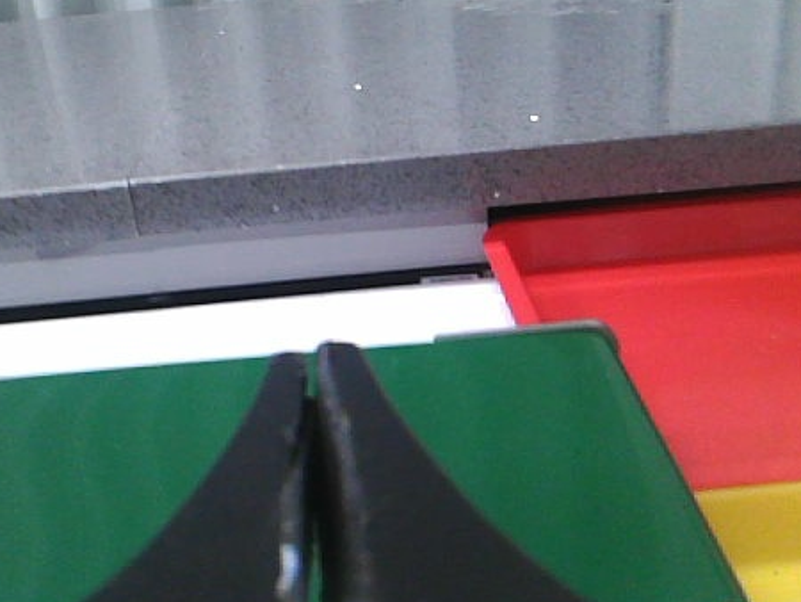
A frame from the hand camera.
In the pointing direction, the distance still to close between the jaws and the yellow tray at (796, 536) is 16.6cm.
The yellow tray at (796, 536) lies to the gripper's right.
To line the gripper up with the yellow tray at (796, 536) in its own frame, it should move 18.5cm to the right and 17.7cm down.
